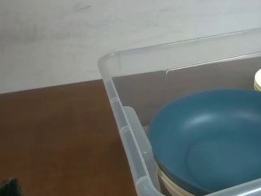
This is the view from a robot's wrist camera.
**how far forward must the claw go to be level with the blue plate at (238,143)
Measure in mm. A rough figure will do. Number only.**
201

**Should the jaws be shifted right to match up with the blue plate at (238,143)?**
yep

